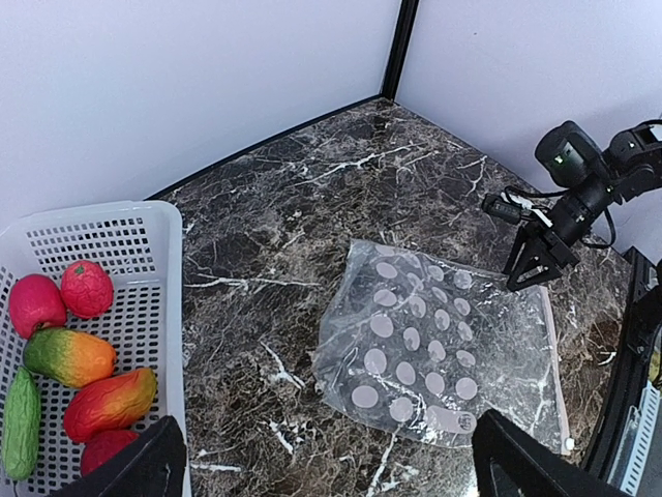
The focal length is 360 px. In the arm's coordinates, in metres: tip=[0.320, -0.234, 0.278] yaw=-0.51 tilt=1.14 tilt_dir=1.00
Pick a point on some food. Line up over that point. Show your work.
Food: pixel (86, 288)
Going straight down, the gripper lands at: (294, 485)
Error right in the picture: about -0.239 m
Error up in the picture: about 0.163 m
Picture right, in the arm's axes = (cos(yaw), sin(yaw)) = (cos(-0.51), sin(-0.51)) = (0.873, -0.488)
Picture up, in the arm's axes = (-sin(yaw), cos(yaw)) = (0.488, 0.873)
Move = error right * picture right + error up * picture up = -0.239 * (0.873, -0.488) + 0.163 * (0.488, 0.873) = (-0.129, 0.259) m
Goal = tip + move = (0.320, -0.234) + (-0.129, 0.259) = (0.191, 0.025) m
Distance to move = sqrt((-0.129)^2 + 0.259^2) = 0.289 m
Lined up already (within 0.02 m)? 0.289 >= 0.02, so no
